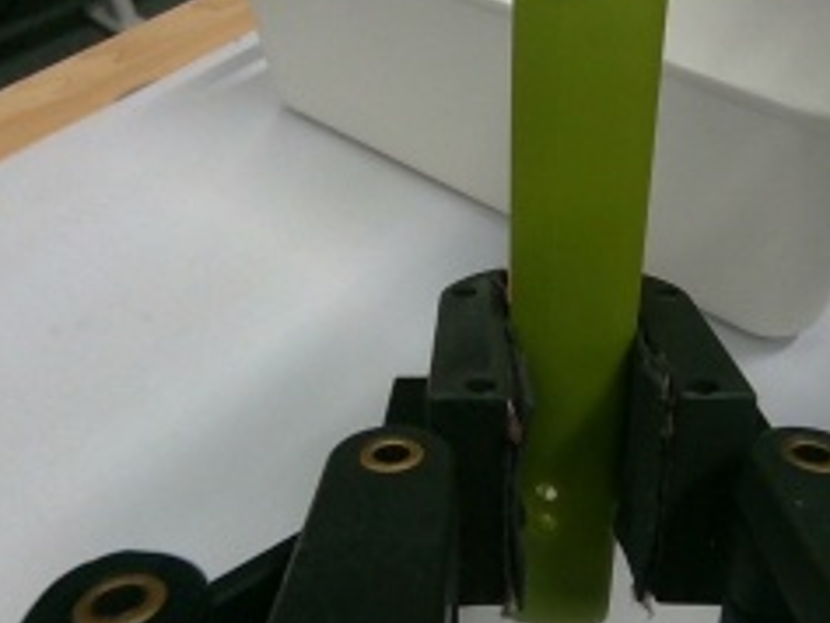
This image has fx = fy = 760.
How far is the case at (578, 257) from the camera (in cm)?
8.8
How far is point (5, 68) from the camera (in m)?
1.616
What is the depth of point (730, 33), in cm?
29.1
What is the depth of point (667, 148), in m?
0.230
